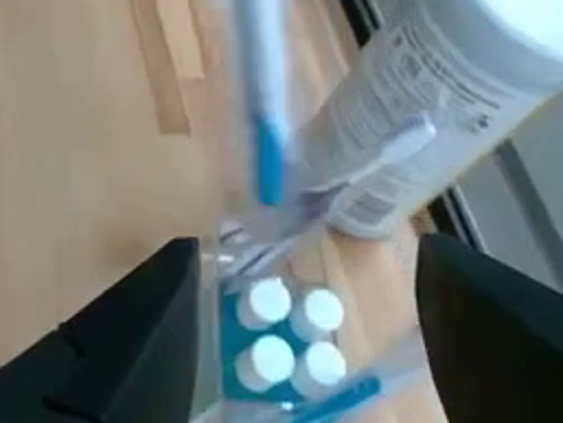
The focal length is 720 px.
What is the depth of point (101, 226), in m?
0.453
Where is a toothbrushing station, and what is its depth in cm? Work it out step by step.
Location: (263, 353)
Edges: (283, 279), (283, 404)
Size in pixels = 404 - 279 = 125 px
Actual size ~ 6.1 cm
Distance from the camera = focal length * actual size / size in pixels = 720 * 6.1 / 125 = 35.1 cm
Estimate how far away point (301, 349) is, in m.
0.365
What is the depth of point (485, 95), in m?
0.394
